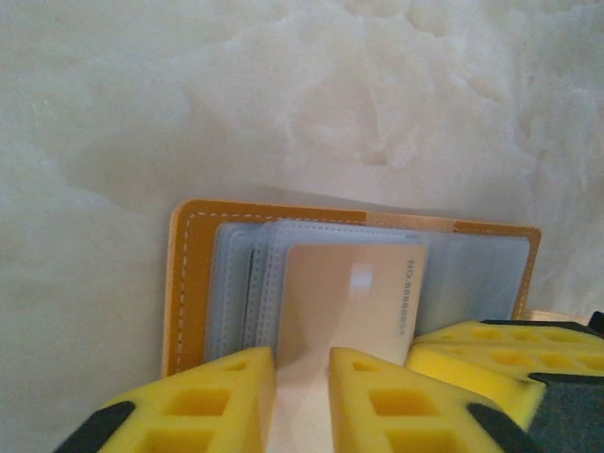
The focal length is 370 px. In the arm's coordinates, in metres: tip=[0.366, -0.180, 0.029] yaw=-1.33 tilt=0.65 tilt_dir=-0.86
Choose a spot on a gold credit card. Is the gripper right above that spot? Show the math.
Gold credit card: pixel (354, 293)
Spot straight below the gripper: (292, 359)
Error right in the picture ≈ 0.019 m
Error up in the picture ≈ 0.015 m
Picture right, in the arm's axes = (cos(yaw), sin(yaw)) = (cos(-1.33), sin(-1.33)) = (0.238, -0.971)
Picture up, in the arm's axes = (-sin(yaw), cos(yaw)) = (0.971, 0.238)
Move = error right × picture right + error up × picture up = 0.019 × (0.238, -0.971) + 0.015 × (0.971, 0.238) = (0.019, -0.015) m
New position = tip + move = (0.366, -0.180) + (0.019, -0.015) = (0.385, -0.195) m
Length of the move = √(0.019² + (-0.015)²) = 0.024 m
Lined up (within 0.02 m)? 0.024 ≥ 0.02, so no
